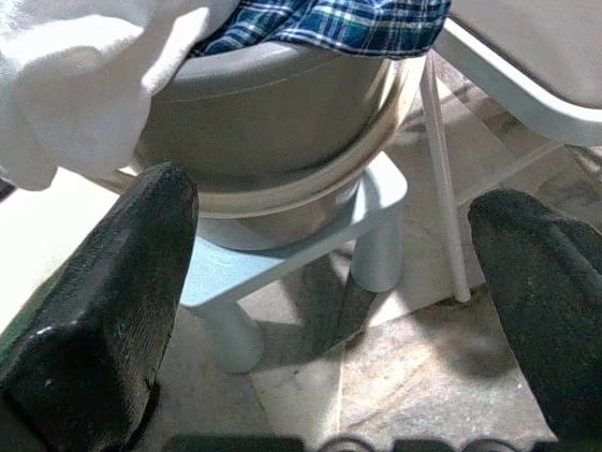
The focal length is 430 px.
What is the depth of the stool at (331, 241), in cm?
49.2
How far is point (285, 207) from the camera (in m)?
0.307
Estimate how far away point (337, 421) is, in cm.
64.8
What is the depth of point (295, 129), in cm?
26.5
